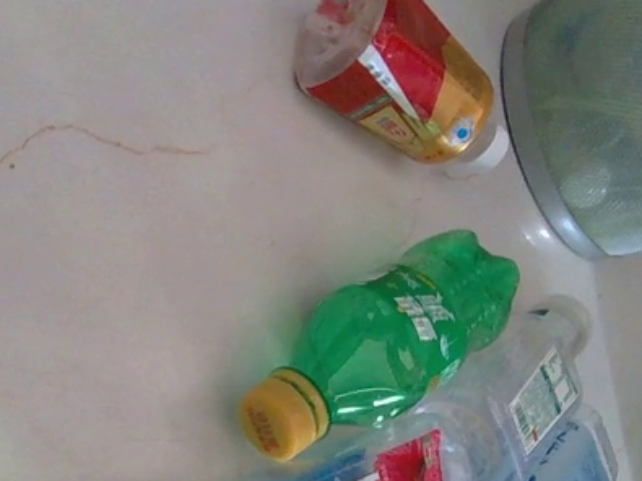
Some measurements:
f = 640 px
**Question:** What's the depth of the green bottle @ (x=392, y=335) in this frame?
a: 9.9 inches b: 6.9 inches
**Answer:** a

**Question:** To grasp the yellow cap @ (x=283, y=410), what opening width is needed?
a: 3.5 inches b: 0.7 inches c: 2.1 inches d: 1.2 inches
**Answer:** d

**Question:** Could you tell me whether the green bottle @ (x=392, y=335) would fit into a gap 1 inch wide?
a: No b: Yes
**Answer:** a

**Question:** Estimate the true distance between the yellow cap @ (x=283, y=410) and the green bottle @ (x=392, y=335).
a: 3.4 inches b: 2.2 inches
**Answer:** b

